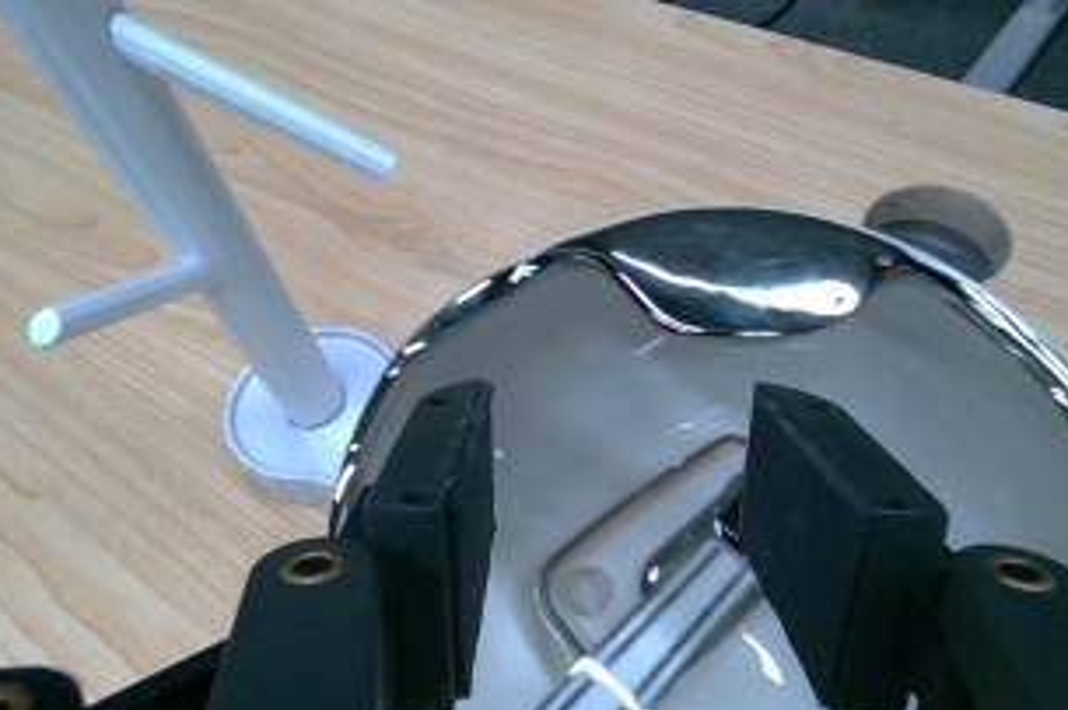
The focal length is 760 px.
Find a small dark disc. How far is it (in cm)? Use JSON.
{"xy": [940, 225], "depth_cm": 27.2}
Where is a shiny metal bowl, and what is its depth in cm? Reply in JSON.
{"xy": [761, 260], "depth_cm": 11.8}
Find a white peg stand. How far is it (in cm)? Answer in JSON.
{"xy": [194, 229], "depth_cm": 16.9}
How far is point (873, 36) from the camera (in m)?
1.362
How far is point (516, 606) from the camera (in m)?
0.173
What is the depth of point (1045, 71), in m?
1.269
